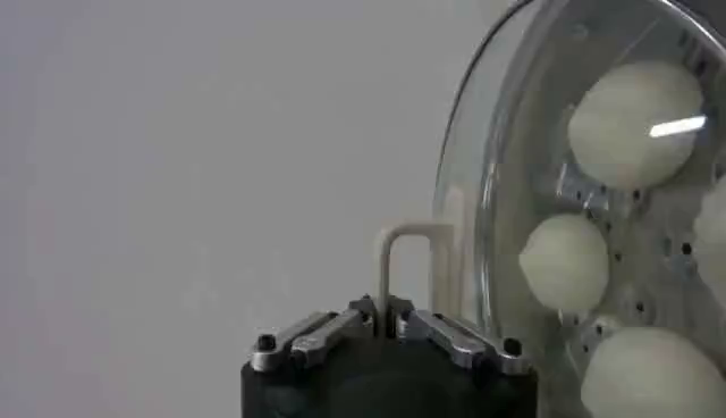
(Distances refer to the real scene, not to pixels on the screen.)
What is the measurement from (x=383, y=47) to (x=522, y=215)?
1.054 feet

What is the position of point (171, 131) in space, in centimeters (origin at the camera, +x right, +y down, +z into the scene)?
(-26.5, -11.0, 52.4)

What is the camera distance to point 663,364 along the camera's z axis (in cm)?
18.6

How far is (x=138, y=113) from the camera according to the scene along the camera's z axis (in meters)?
0.522

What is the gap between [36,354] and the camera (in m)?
0.537

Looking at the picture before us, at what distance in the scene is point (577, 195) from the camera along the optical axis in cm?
29.7

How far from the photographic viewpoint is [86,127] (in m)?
0.522

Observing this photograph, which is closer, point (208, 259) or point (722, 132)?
point (722, 132)

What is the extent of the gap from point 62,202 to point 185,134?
200mm

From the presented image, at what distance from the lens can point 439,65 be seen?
1.739 feet

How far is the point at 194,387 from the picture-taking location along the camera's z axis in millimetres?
543

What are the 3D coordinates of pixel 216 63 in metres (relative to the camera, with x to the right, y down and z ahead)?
(-0.201, -0.204, 0.520)

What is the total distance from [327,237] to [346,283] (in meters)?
0.071

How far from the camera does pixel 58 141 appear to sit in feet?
1.712

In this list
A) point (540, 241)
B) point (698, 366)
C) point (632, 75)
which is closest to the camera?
point (698, 366)

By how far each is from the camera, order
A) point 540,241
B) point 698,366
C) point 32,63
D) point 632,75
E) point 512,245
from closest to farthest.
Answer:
point 698,366
point 632,75
point 540,241
point 512,245
point 32,63

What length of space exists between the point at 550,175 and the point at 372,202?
0.849ft

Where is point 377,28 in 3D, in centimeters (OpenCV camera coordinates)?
(2.4, -25.4, 52.5)

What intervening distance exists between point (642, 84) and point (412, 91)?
348mm

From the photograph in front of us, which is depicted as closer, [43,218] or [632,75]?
[632,75]

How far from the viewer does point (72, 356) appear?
538mm

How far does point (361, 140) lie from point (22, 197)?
48.6 centimetres
